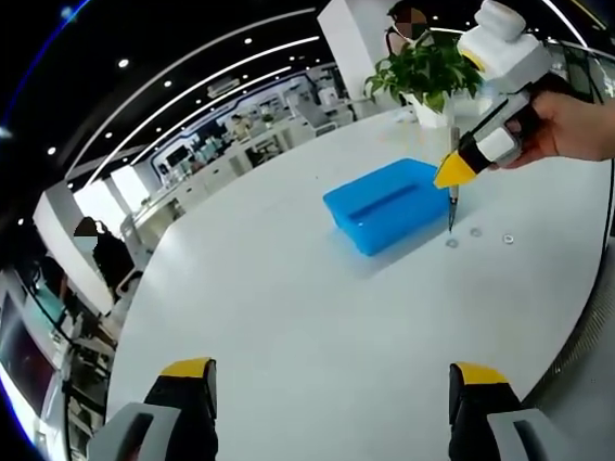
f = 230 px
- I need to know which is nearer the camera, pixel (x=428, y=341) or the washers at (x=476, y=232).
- Pixel (x=428, y=341)
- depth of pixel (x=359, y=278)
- 26.5 cm
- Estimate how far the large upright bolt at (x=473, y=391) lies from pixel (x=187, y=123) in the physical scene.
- Not in the image
